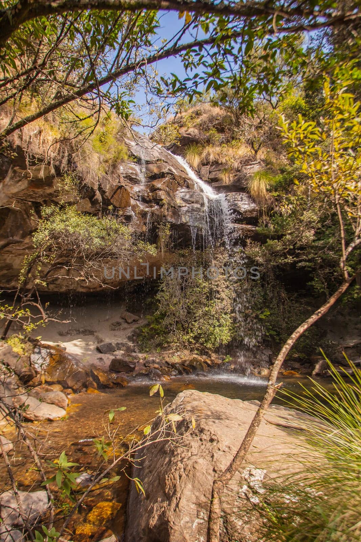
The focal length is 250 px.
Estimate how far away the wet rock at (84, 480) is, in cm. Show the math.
Opposite edges: (75, 479), (92, 479)
Real size ≈ 17.4 cm
Apparent size = 92 - 75 = 17 px
Distance from the camera = focal length · real size / apparent size = 250 · 17.4 / 17 = 255.9 cm
